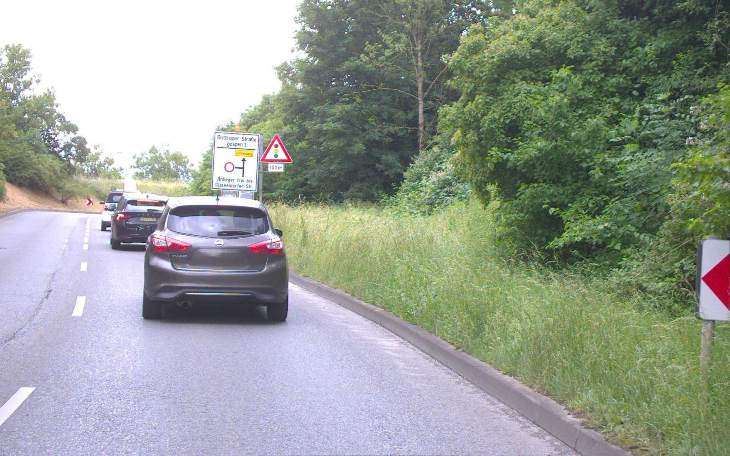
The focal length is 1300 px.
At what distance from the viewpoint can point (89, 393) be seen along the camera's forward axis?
10.2m

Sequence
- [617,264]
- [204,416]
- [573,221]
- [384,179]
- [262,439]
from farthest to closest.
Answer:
[384,179], [573,221], [617,264], [204,416], [262,439]

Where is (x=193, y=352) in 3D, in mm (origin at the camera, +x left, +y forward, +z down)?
(1691, 13008, 1280)

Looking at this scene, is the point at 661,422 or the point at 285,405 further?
the point at 285,405

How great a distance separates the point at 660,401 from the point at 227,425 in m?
2.99

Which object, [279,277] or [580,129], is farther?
[580,129]

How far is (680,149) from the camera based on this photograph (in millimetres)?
15962

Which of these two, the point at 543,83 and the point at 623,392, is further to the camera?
the point at 543,83

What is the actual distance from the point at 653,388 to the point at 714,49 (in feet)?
33.2

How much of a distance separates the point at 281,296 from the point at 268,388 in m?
4.67

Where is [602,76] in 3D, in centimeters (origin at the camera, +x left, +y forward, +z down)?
(-326, 1766, -197)

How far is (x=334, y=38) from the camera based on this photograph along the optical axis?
5474 cm

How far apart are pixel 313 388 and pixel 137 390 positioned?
1426 millimetres

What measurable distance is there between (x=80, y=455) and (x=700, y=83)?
38.4 feet

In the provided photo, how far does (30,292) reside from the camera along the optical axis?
19.5m

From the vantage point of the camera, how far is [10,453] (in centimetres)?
778

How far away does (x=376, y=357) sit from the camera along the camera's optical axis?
42.3ft

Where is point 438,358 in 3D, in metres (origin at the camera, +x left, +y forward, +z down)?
(-0.74, 12.77, 1.31)

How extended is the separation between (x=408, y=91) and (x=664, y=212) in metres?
36.5

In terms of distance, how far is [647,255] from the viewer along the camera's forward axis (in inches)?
595

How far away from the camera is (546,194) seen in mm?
16941

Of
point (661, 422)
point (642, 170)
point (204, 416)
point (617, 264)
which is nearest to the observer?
point (661, 422)

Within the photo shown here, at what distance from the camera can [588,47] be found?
58.0 feet
